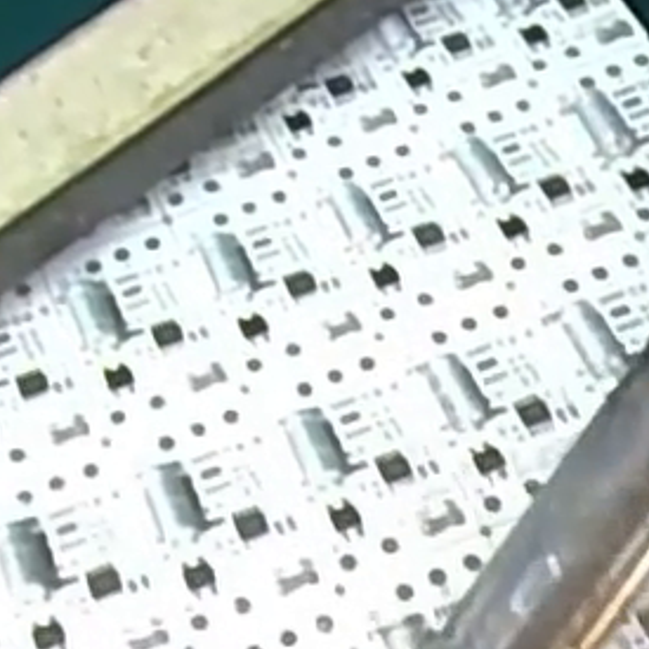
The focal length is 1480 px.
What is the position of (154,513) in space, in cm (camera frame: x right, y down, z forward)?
(-2.8, 3.1, 24.5)

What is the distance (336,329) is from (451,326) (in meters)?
0.020

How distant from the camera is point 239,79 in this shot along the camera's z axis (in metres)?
0.272

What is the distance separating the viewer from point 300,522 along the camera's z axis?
0.246 metres

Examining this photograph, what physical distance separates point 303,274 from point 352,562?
0.056 meters

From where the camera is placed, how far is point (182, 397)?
25.9 cm

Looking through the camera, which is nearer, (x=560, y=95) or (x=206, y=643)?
(x=206, y=643)

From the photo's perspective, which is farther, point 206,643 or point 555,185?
point 555,185

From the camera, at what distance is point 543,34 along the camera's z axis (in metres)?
0.300

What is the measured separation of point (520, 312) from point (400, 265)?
0.023m

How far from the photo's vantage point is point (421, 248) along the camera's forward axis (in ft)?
0.897

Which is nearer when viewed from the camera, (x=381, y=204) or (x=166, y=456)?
(x=166, y=456)

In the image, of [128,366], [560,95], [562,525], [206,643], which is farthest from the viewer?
[560,95]

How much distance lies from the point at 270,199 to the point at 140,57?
36mm

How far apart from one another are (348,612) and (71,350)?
0.069 meters

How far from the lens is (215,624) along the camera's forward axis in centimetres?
23.7

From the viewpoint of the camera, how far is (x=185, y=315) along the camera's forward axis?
0.268 metres

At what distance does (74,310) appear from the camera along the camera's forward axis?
0.266 meters

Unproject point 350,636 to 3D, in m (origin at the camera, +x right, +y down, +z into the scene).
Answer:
(0.004, 0.049, 0.235)

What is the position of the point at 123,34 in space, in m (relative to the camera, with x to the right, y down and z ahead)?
(-0.037, -0.054, 0.272)

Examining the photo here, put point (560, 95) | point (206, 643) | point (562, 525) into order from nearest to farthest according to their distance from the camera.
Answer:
point (562, 525) → point (206, 643) → point (560, 95)

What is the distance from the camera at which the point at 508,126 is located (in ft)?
0.946

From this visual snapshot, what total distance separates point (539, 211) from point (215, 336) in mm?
64
